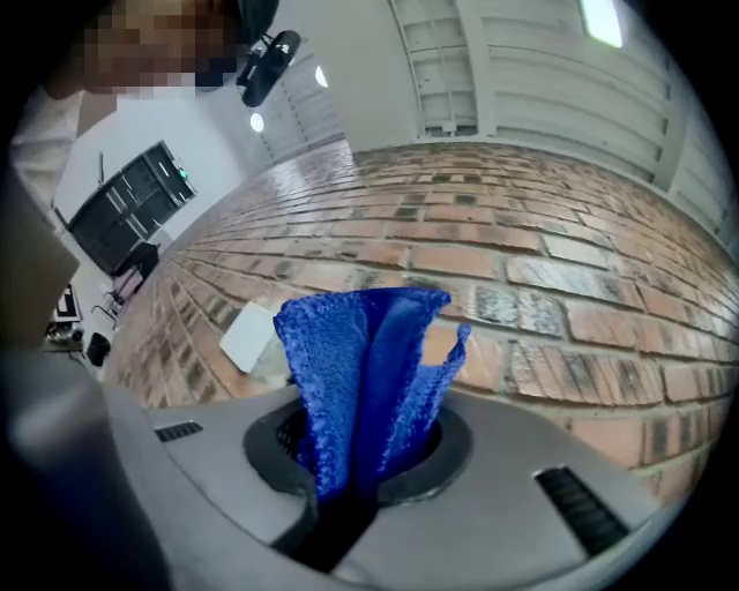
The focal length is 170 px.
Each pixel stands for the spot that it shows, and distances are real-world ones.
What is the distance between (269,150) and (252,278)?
15.448 ft

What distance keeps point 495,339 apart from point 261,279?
1.221ft

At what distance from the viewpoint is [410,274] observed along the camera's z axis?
0.214 metres

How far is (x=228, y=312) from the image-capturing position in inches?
10.88

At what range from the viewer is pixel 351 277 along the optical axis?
9.36 inches

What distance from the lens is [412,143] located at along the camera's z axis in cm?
73.6

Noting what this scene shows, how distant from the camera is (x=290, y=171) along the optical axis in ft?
4.046

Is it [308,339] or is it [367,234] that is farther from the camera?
[367,234]

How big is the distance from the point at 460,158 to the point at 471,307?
1.879 feet

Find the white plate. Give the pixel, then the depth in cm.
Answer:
(248,335), 21.3 cm

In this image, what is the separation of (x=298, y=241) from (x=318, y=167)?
0.846 metres

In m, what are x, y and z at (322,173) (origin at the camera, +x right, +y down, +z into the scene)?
(-0.229, -0.571, 0.732)

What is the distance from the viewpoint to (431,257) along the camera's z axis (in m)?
0.221

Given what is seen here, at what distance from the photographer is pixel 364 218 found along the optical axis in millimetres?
333

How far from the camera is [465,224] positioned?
0.246 m

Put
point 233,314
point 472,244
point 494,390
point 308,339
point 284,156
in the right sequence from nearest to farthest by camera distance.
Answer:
1. point 308,339
2. point 494,390
3. point 472,244
4. point 233,314
5. point 284,156

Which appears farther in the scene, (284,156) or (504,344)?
(284,156)

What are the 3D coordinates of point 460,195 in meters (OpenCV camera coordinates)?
(0.182, -0.195, 0.304)

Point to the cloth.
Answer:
(363, 368)
